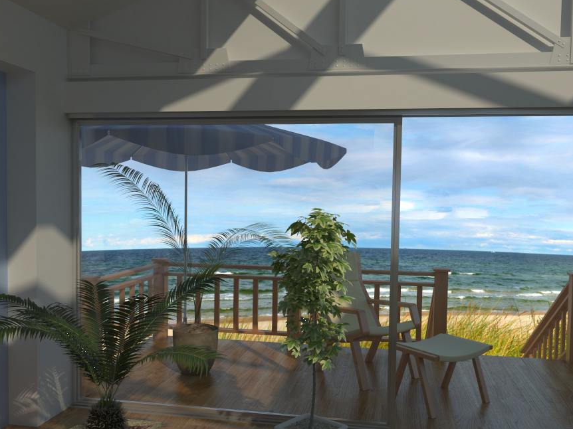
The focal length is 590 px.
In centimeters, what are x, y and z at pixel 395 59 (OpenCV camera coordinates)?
(65, -93, 355)

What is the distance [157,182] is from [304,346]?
145 cm

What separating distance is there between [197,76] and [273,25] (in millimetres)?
576

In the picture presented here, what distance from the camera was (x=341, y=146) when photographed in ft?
12.1

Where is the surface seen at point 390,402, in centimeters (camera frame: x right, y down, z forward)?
(65, 117, 366)

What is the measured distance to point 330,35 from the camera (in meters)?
3.67

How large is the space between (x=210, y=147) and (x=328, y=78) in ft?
2.92

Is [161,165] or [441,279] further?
[441,279]

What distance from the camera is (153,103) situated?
12.5 feet

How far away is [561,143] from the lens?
31.0 feet

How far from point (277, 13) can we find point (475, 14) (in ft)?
3.89

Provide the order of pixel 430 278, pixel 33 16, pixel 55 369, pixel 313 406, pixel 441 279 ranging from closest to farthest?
pixel 313 406
pixel 33 16
pixel 55 369
pixel 441 279
pixel 430 278

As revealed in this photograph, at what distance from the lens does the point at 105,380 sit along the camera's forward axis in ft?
9.61

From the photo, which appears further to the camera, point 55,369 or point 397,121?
point 55,369

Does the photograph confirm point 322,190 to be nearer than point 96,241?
Yes

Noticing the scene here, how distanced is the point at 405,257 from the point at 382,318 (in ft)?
21.4

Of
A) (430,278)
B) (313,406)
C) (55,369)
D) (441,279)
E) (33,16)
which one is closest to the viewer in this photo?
(313,406)

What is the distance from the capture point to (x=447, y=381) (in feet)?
14.9

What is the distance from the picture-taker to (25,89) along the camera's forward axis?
363 cm

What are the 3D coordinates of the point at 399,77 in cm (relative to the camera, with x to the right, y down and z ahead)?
(67, -81, 350)

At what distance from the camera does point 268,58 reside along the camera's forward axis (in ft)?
12.3

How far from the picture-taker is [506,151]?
970 cm

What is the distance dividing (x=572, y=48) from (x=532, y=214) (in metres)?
6.77
